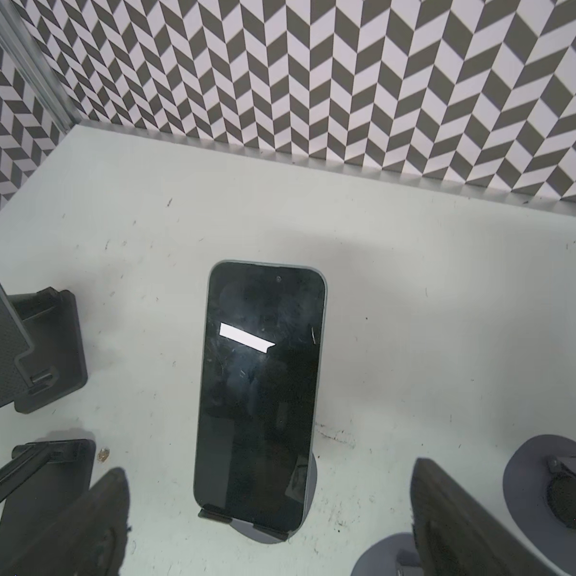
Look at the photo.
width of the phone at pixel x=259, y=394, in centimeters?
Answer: It measures about 6.9 cm.
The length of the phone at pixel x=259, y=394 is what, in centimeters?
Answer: Around 14.4 cm long.
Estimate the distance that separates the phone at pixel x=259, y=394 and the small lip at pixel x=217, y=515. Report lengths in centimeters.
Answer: It's about 7.6 cm.
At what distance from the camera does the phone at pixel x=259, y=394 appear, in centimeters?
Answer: That's 18.9 cm.
